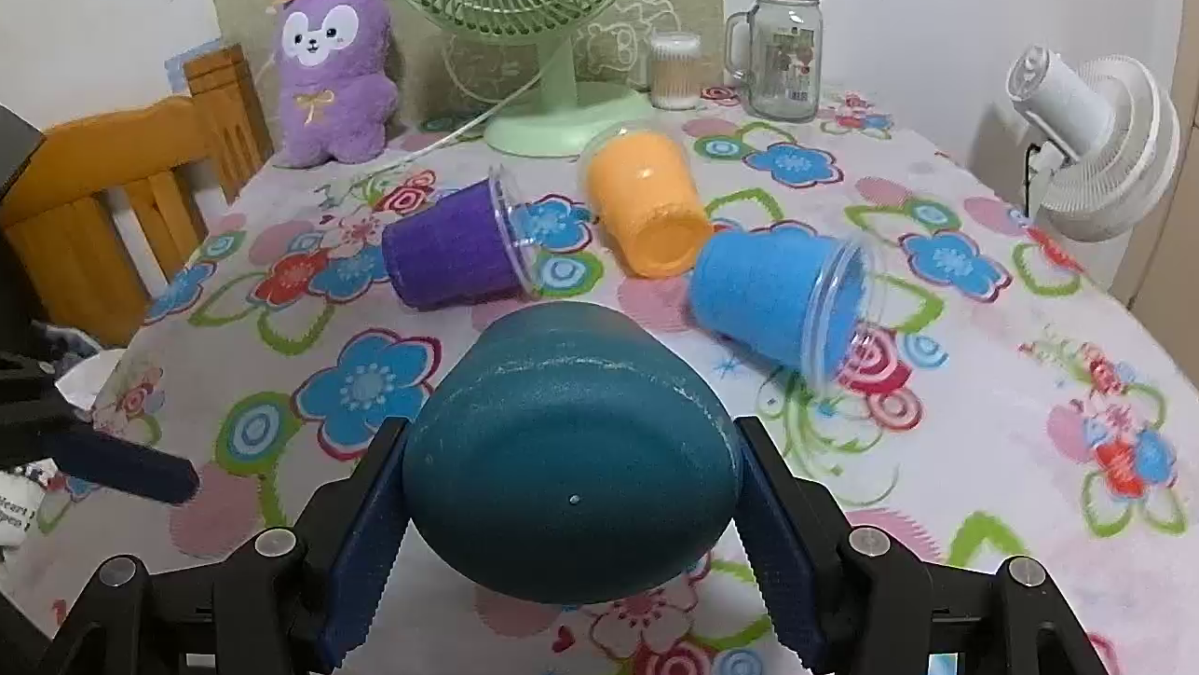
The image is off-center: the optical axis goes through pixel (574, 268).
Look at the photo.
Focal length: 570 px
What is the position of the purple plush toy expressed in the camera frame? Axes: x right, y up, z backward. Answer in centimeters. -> (-23.8, 21.6, -50.8)
